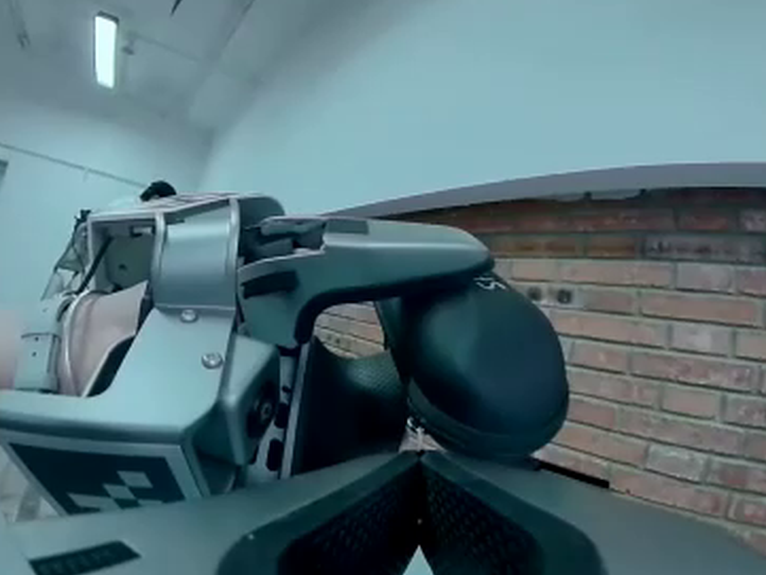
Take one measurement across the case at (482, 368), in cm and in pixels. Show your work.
Physical size ≈ 6.2 cm
Opposite edges: (405, 375), (564, 362)
Size in the image = sqrt((564 - 405)^2 + (375 - 362)^2) = 160 px
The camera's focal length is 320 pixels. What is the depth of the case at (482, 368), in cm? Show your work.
Distance from the camera = focal length * physical size / size in the image = 320 * 6.2 / 160 = 12.4 cm
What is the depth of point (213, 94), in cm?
277.6
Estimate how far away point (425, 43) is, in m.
0.988
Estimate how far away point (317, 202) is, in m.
1.286
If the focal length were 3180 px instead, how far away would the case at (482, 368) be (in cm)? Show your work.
Distance from the camera = focal length * physical size / size in the image = 3180 * 6.2 / 160 = 123.2 cm
